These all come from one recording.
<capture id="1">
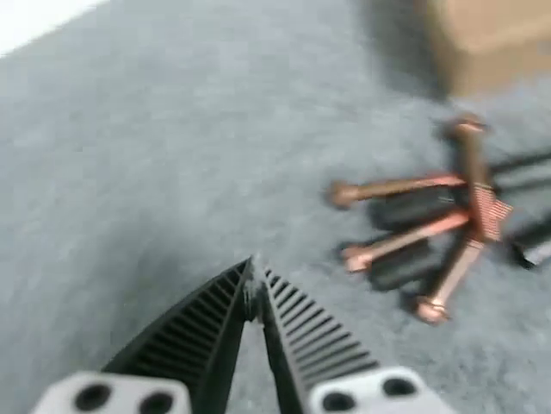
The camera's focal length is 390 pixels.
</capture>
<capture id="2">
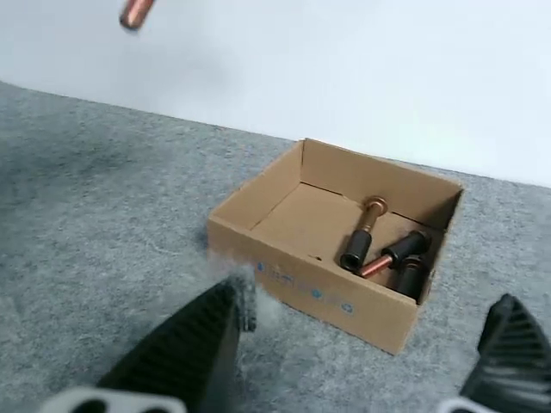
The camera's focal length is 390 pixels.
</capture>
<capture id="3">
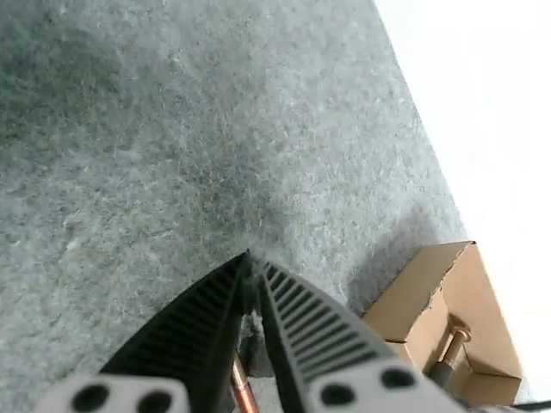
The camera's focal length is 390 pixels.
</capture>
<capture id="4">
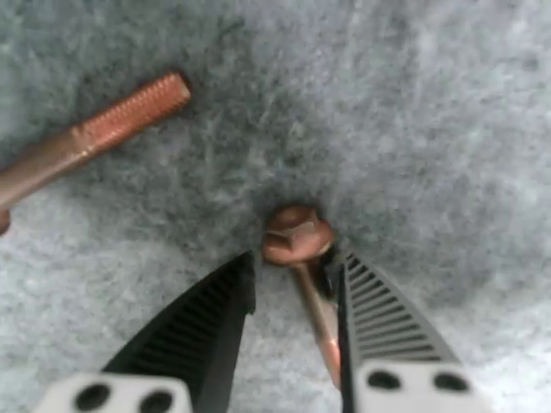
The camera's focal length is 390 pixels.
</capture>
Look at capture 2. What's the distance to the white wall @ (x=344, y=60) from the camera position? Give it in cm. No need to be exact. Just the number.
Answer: 45
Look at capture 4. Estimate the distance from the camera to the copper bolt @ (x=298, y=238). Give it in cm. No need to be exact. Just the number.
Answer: 11
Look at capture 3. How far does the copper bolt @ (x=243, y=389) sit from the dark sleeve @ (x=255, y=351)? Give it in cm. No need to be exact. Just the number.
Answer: 2
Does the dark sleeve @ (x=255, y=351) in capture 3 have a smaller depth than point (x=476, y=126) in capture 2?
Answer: Yes.
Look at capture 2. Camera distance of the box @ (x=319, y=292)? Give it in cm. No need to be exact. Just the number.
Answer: 26
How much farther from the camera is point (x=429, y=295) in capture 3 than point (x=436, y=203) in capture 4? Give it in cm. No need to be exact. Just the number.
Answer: 19
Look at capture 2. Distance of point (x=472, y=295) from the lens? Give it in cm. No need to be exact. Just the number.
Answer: 31
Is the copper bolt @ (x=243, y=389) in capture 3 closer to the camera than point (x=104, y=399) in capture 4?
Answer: No.
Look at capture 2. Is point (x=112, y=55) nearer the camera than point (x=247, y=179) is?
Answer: No.
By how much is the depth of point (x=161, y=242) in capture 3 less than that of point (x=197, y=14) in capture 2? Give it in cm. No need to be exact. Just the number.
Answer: 25
